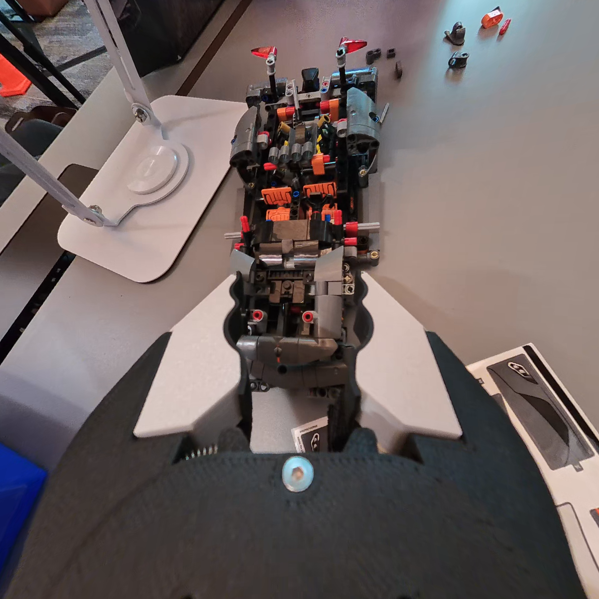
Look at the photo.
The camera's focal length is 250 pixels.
How far into the scene is the pale grey bench @ 486,201, counting from the camera (centimeters)? Round it.
Answer: 19 cm.
The pale grey bench @ 486,201 from pixel 122,387, distance (centimeters)? Round it.
Answer: 24 cm.
Determine the distance from the orange cone @ 13,81 to the white stand base plate @ 136,207. Report lengths in centimeters. Round it.
Answer: 332 cm.
I want to know how far pixel 106,136 is from pixel 557,220. Report lengths in centimeters. Round it.
Answer: 48 cm.
what depth is pixel 360,242 at
Report lengths in centimeters. Round it.
Answer: 18 cm.
closer to camera: the orange cone @ 13,81 or the white stand base plate @ 136,207?
Answer: The white stand base plate.
Which has the lower depth value, pixel 463,411 or pixel 557,220?
Answer: Pixel 463,411.
